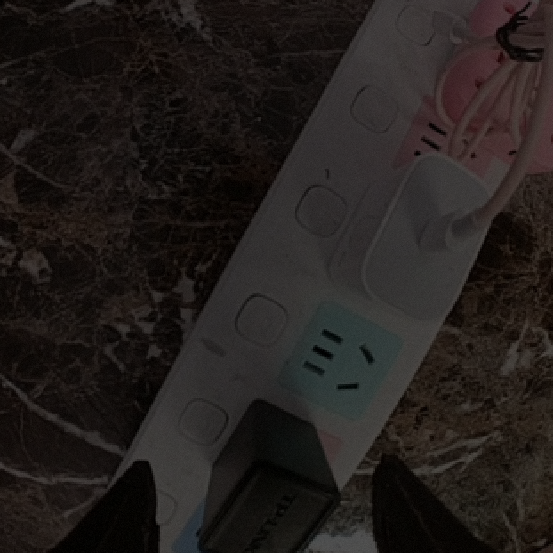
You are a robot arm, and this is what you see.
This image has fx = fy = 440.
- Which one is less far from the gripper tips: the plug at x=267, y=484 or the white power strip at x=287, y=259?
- That's the plug.
